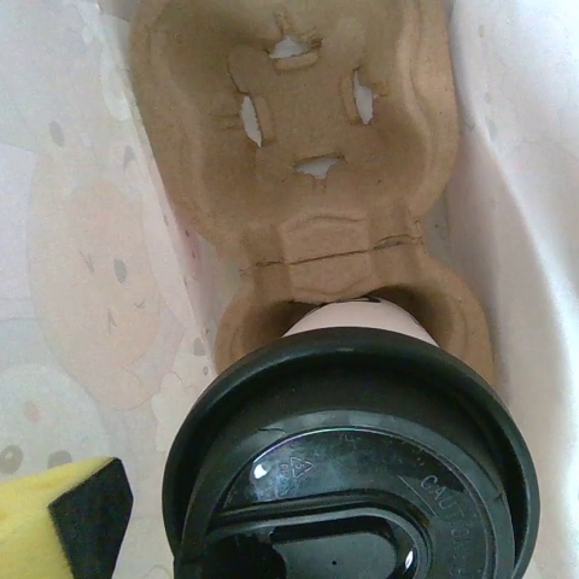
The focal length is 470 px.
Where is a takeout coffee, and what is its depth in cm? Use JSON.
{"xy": [349, 463], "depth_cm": 8.9}
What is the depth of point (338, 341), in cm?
9.7
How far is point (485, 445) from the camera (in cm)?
9.9
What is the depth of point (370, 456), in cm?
8.9
